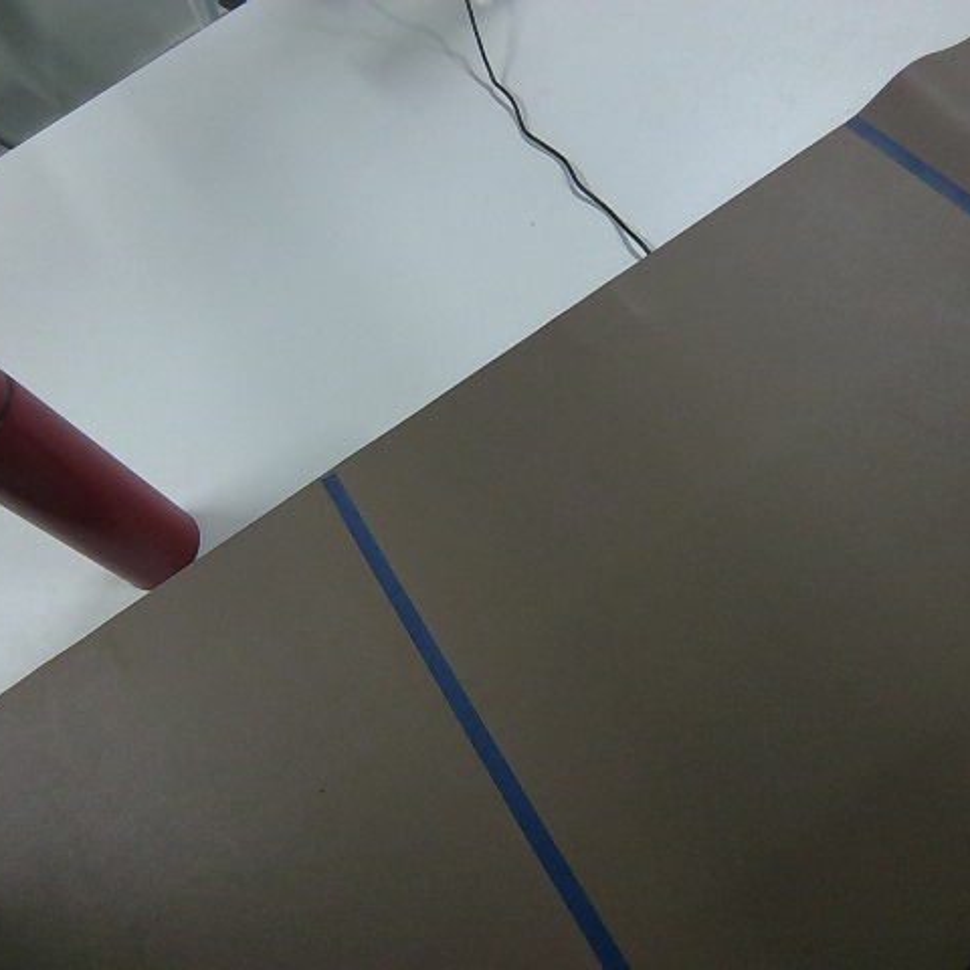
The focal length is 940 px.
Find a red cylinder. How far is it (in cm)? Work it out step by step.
Position in the image: (49, 463)
Edges: (9, 509), (74, 424)
Span in pixels = sqrt((74 - 9)^2 + (509 - 424)^2) = 107 px
True span ≈ 6.6 cm
Distance = focal length * true span / span in pixels = 940 * 6.6 / 107 = 58.0 cm
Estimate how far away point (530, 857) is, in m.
0.437
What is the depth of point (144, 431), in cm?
76.9
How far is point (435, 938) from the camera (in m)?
0.430
